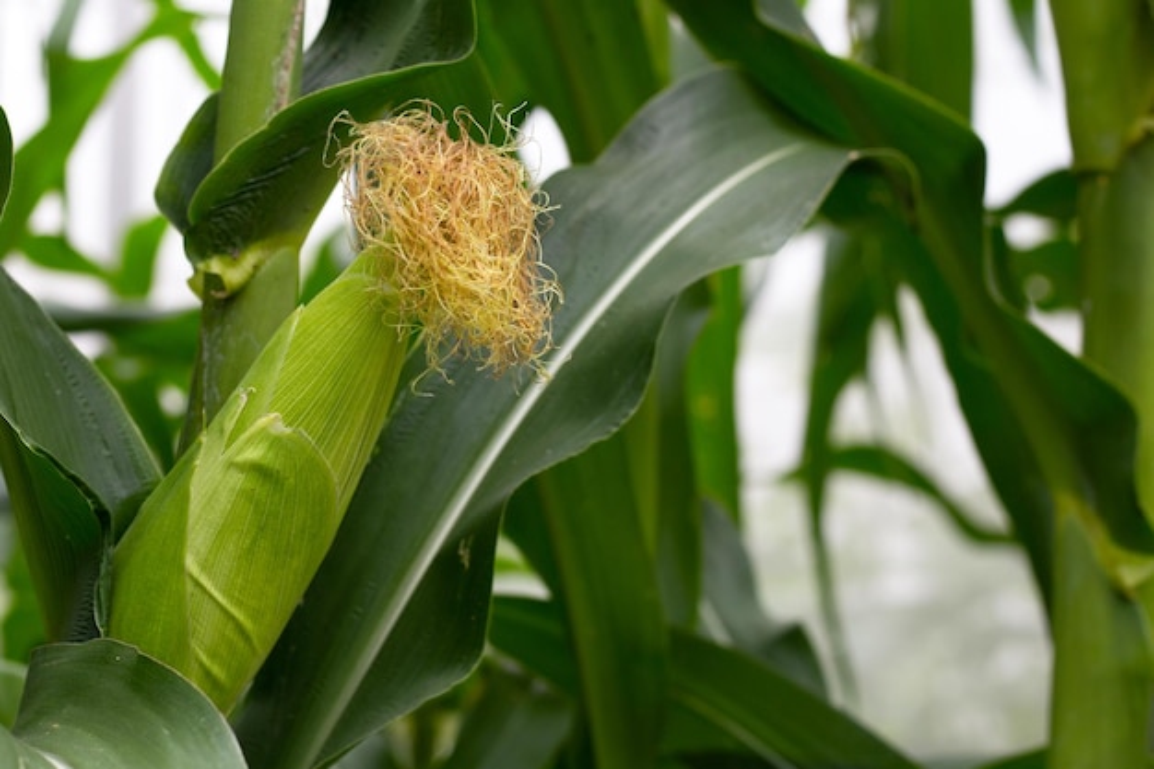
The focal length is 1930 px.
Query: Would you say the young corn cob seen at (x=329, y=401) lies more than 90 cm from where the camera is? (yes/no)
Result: No
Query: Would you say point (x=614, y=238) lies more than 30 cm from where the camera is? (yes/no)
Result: Yes
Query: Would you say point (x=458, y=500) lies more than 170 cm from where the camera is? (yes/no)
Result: No
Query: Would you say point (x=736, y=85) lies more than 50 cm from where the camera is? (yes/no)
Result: Yes
